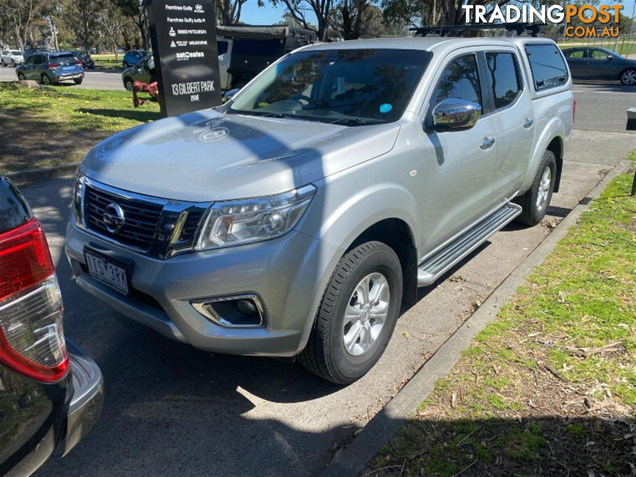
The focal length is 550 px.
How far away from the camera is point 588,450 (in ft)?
8.76

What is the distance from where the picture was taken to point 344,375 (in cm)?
312

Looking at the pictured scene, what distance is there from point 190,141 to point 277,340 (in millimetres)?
1374

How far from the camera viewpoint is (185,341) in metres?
2.70

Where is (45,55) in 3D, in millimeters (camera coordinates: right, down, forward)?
(-12912, -8690, 26125)

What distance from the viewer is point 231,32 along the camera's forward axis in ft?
59.5

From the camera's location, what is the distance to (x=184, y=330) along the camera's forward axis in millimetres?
2656

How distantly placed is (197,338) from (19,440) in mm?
1077

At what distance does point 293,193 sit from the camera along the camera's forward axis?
8.65ft

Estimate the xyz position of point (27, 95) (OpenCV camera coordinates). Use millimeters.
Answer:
(-7720, -3801, 14680)

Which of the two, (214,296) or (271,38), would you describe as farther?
(271,38)

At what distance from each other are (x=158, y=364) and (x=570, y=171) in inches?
290

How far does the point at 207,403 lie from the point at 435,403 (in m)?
1.28

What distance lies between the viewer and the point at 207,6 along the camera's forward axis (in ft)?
33.8

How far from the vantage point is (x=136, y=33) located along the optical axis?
229ft

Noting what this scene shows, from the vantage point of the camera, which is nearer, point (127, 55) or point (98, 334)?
point (98, 334)

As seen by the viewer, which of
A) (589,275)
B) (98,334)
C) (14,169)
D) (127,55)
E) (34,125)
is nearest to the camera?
(98,334)

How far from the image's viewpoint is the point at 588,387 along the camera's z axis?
312cm

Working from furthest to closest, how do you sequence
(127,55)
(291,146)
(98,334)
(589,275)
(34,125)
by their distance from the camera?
(127,55)
(34,125)
(589,275)
(98,334)
(291,146)

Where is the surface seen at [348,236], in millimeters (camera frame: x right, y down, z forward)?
(155, -12, 2832)

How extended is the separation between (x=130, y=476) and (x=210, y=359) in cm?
102

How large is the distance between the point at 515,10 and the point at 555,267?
93.0 ft

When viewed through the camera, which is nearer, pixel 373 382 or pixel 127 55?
pixel 373 382
